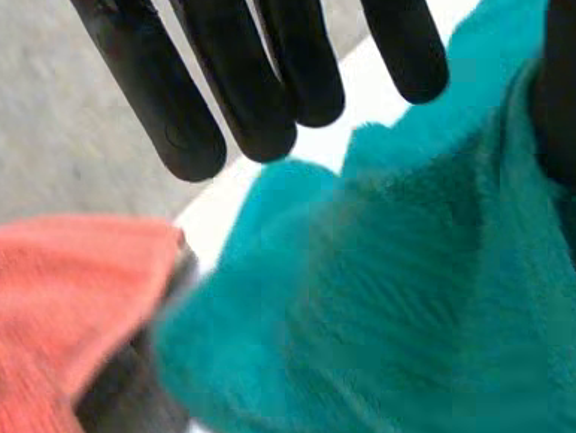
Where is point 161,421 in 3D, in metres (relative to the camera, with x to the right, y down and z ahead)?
(-0.052, 0.086, 0.260)

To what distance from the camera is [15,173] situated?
58.4 centimetres

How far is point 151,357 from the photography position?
0.293 meters

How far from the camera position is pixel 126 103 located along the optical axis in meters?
0.604

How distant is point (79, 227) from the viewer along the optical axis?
340mm

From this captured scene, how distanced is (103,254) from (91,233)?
0.021 m

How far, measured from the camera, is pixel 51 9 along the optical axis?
0.571m

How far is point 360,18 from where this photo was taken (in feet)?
2.189

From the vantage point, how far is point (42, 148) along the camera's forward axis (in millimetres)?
587

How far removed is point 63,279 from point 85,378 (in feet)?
0.316

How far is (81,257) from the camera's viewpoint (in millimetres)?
314

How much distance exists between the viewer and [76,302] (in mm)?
280

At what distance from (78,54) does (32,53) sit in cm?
4.0

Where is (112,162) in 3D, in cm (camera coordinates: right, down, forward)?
(-17.4, -5.6, 60.9)

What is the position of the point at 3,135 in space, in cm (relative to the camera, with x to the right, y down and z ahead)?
(-26.3, -7.7, 57.5)
